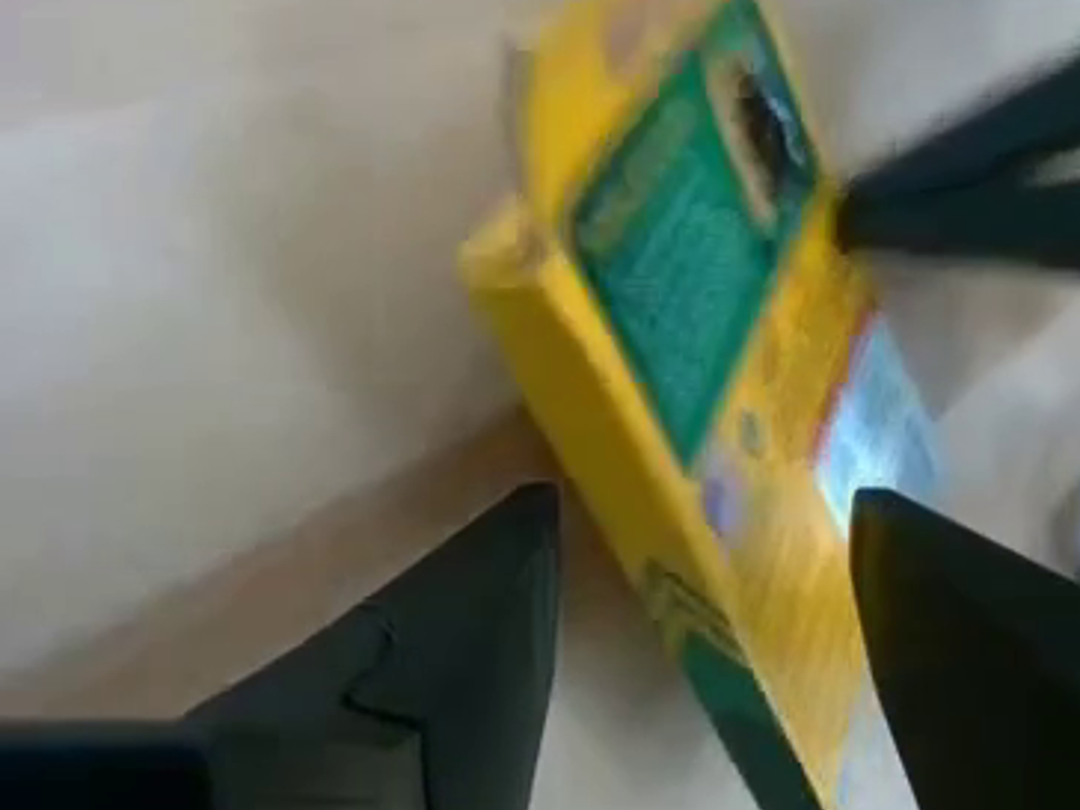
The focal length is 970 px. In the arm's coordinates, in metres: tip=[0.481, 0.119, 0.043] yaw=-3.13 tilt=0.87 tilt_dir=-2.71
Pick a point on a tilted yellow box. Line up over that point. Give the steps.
Tilted yellow box: pixel (707, 407)
Going straight down, the gripper lands at: (708, 523)
Error right in the picture ≈ -0.003 m
Error up in the picture ≈ 0.013 m
Picture right, in the arm's axes = (cos(yaw), sin(yaw)) = (cos(-3.13), sin(-3.13)) = (-1.000, -0.012)
Picture up, in the arm's axes = (-sin(yaw), cos(yaw)) = (0.012, -1.000)
Move = error right * picture right + error up * picture up = -0.003 * (-1.000, -0.012) + 0.013 * (0.012, -1.000) = (0.003, -0.013) m
Goal = tip + move = (0.481, 0.119) + (0.003, -0.013) = (0.484, 0.106) m
Length of the move = sqrt(0.003^2 + (-0.013)^2) = 0.013 m
Lined up before the move (within 0.02 m)? 0.013 < 0.02, so yes
